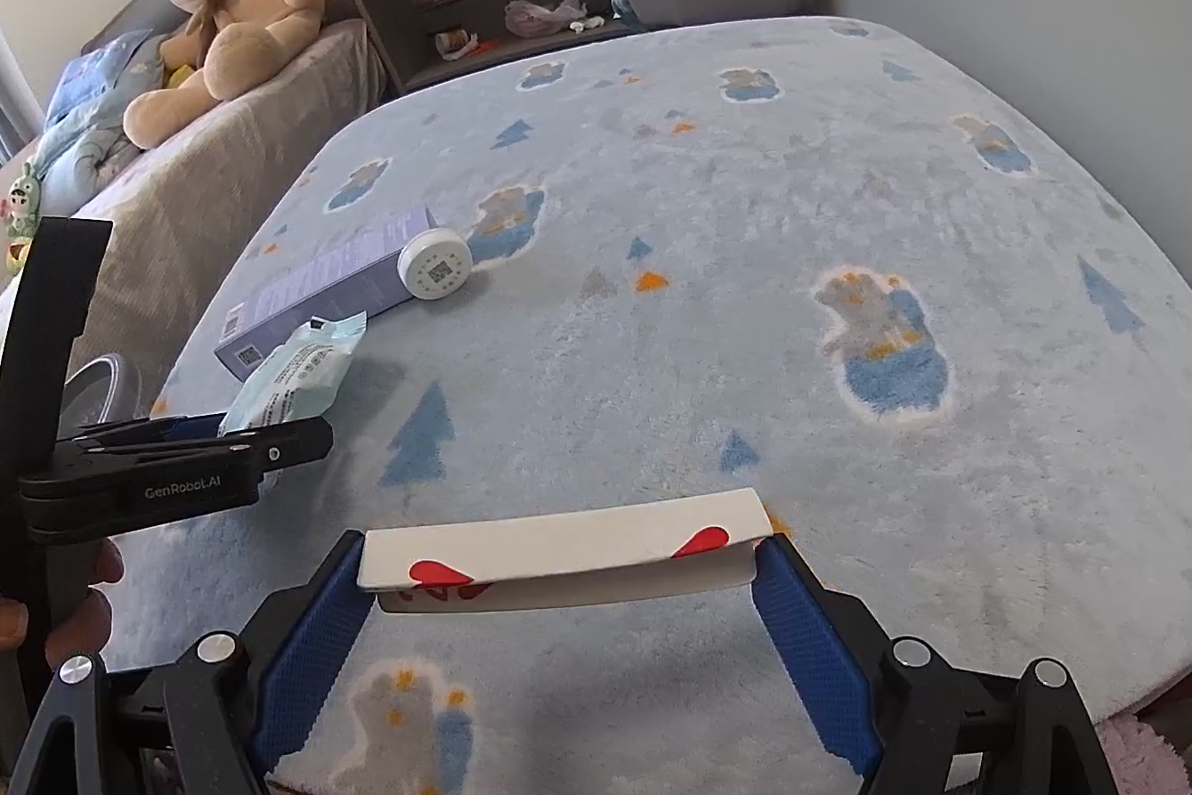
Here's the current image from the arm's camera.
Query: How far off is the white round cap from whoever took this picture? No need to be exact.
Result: approximately 0.27 meters
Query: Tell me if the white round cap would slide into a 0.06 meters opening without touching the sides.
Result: yes
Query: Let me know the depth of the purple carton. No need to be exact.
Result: approximately 0.28 meters
